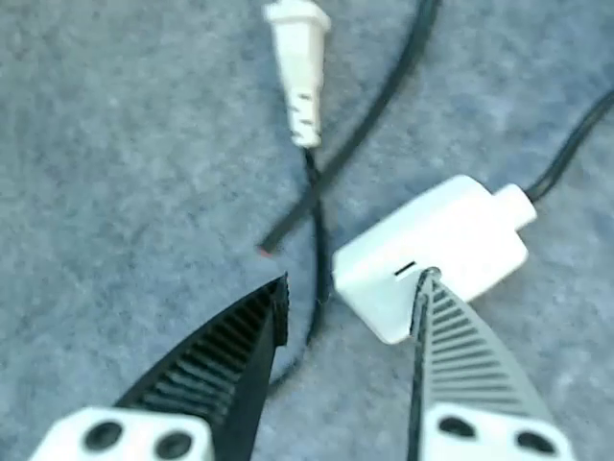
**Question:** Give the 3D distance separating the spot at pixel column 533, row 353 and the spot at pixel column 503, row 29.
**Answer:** around 10.9 centimetres

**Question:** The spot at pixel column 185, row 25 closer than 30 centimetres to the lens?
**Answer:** yes

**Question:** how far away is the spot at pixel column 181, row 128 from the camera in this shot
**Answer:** around 15.8 centimetres

